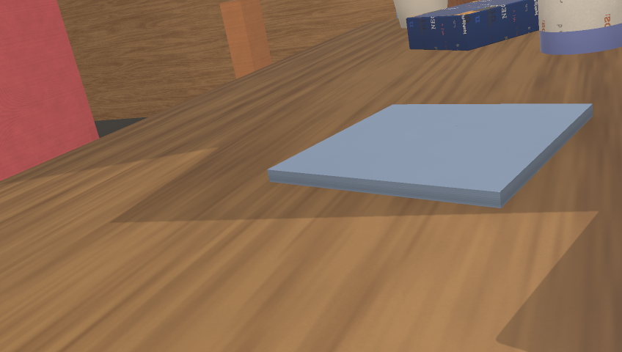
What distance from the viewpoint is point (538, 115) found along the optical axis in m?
0.248

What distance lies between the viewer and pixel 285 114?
1.204 ft

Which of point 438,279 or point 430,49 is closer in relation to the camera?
point 438,279

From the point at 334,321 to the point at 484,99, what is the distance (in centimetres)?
20.8

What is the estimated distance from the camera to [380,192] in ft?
0.690

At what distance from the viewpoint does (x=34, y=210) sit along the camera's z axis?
10.60 inches

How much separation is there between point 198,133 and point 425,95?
140 mm

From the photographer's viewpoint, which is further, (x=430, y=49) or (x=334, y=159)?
(x=430, y=49)

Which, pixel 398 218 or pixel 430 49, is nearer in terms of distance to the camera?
pixel 398 218

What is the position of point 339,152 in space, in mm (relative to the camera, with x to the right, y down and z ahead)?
(12, -10, 250)

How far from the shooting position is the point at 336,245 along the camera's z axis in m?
0.178

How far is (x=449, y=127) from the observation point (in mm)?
255

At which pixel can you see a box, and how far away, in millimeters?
(472, 25), 462 millimeters

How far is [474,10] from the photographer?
47.4 cm

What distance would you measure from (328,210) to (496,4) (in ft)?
1.186

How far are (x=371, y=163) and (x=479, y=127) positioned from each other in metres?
0.054

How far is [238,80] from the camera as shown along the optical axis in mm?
540

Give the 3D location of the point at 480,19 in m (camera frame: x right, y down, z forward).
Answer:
(0.136, -0.125, 0.465)
